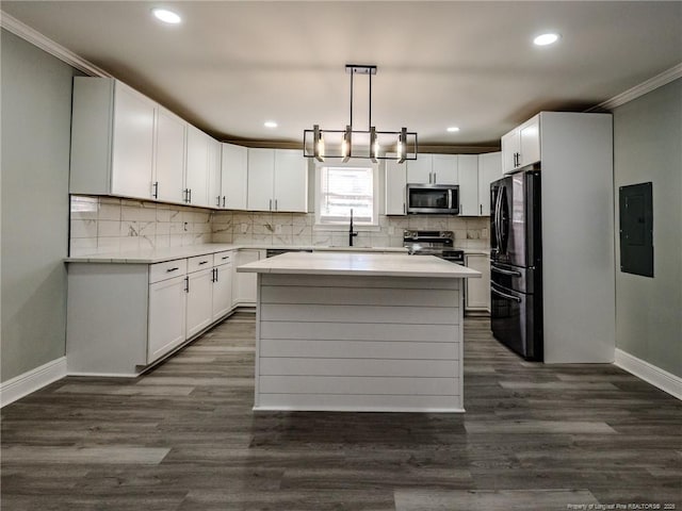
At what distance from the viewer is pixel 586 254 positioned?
335 cm

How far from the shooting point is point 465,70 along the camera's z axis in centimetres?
289

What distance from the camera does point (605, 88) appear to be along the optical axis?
317 cm

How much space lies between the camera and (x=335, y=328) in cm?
238

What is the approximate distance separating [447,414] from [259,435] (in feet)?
3.79

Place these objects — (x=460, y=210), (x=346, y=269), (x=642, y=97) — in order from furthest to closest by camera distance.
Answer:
(x=460, y=210) > (x=642, y=97) > (x=346, y=269)

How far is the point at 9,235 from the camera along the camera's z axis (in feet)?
7.67

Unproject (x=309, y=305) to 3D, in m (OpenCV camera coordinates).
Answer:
(-0.20, 0.32, 2.38)

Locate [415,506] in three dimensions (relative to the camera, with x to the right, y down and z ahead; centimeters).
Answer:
(31, 104, 154)

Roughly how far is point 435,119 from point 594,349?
2808mm

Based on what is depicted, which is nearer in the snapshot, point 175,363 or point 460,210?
point 175,363

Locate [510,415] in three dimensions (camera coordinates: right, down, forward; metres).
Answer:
(1.07, 1.01, 2.32)

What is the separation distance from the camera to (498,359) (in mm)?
3393

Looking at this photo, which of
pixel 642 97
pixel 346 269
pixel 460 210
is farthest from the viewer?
pixel 460 210

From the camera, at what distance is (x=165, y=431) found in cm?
210

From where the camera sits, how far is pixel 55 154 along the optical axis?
2.69 m

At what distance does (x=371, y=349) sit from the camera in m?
2.38

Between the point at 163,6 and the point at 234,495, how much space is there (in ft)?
8.47

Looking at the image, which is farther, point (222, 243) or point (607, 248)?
point (222, 243)

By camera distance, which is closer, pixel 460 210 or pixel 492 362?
pixel 492 362

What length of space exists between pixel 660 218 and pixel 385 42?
248 cm

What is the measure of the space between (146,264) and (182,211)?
198 cm

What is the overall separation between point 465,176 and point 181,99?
12.2 feet
